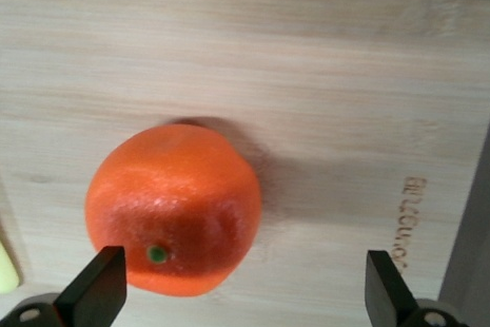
* **the orange vertical offset from gripper line, tool frame:** up 1.3 inches
* **the orange left/right of gripper:** left
